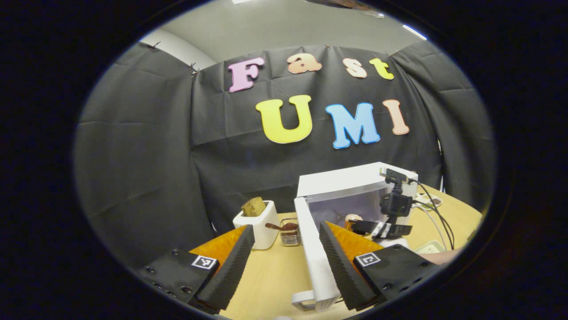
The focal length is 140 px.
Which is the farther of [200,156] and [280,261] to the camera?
[200,156]

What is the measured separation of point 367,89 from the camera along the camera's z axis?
31.43 inches

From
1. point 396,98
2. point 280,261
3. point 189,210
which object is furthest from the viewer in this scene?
point 396,98

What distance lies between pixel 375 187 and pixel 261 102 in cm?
83.6

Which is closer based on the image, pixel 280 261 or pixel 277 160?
pixel 280 261

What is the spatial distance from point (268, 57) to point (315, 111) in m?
0.69

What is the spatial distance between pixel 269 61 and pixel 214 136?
802 mm

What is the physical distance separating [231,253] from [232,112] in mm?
929

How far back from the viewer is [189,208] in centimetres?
67.0

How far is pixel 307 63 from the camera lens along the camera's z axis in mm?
836

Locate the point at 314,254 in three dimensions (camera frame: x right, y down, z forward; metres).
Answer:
(0.048, 0.162, 0.175)

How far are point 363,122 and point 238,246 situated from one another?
0.99 meters

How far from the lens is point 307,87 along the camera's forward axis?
84.0 centimetres

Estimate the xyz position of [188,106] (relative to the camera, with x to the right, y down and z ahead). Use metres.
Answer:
(-0.697, -0.468, 0.788)

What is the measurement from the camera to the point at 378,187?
1.260 ft

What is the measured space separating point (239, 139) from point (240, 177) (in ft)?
0.85

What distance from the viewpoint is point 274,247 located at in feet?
1.67

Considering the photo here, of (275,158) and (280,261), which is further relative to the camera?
(275,158)

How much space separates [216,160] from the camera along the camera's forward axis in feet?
2.71

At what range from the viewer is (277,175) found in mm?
830

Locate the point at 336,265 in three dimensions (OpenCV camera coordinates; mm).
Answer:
(40, 89, 75)

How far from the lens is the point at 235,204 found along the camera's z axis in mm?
844

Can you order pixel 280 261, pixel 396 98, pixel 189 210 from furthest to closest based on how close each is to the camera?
pixel 396 98
pixel 189 210
pixel 280 261
